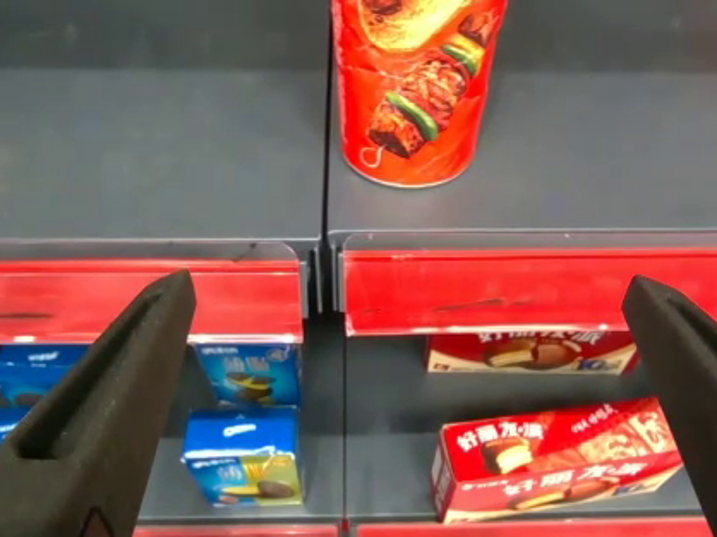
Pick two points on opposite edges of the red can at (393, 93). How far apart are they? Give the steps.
Real span ≈ 6.3 cm
Endpoints: (338, 93), (486, 93)
Span in the image = 486 - 338 = 148 px
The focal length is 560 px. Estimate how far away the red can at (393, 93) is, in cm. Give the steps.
Distance from the camera = focal length · real span / span in the image = 560 · 6.3 / 148 = 23.8 cm
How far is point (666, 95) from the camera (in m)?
0.309
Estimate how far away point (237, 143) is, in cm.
28.7
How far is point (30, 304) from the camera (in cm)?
24.8
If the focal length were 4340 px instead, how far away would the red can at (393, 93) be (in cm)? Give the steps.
Distance from the camera = focal length · real span / span in the image = 4340 · 6.3 / 148 = 184.7 cm
